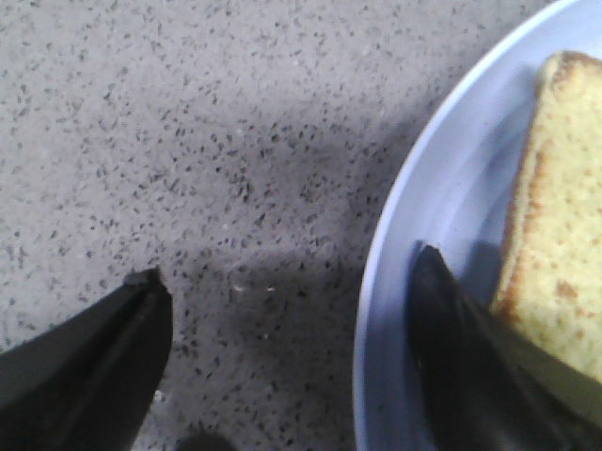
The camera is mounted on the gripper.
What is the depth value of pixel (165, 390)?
139 mm.
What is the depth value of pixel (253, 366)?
140 mm.
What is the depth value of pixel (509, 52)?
120 mm.
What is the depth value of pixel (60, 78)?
155 mm.
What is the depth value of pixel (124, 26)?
158 mm.
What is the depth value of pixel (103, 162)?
151 mm.
